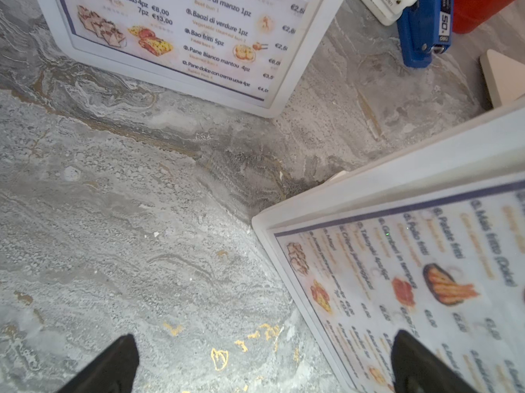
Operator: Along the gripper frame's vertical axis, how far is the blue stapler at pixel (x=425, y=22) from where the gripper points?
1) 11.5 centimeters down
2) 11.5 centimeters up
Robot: 2
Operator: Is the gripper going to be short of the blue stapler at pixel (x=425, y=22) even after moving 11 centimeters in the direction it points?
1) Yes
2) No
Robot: 1
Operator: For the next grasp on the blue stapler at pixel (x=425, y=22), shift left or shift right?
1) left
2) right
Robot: 2
